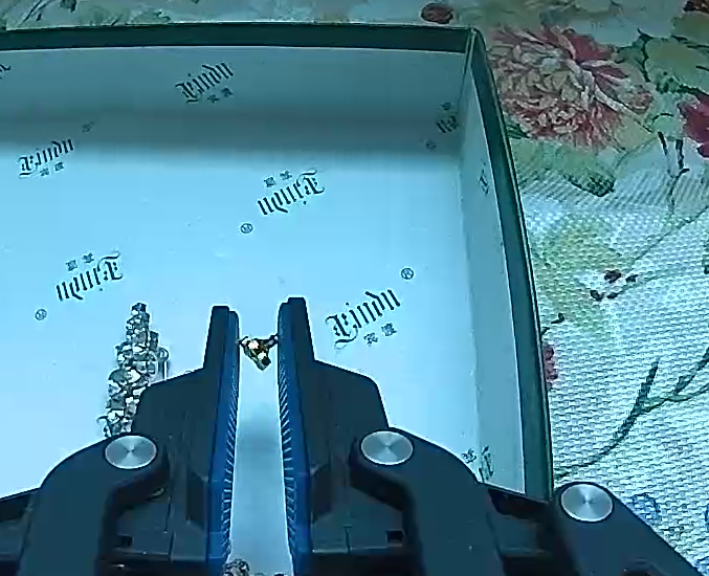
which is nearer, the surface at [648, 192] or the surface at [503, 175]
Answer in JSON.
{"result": "surface at [503, 175]"}
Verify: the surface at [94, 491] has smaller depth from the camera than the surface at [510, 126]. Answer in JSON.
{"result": true}
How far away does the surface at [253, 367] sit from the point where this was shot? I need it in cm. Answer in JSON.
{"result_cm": 14.8}
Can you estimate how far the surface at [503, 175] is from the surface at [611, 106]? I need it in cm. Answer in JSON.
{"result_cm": 11.3}
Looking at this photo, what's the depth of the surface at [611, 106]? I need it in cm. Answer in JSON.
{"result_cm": 22.5}
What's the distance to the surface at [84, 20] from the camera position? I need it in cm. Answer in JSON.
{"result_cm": 21.8}
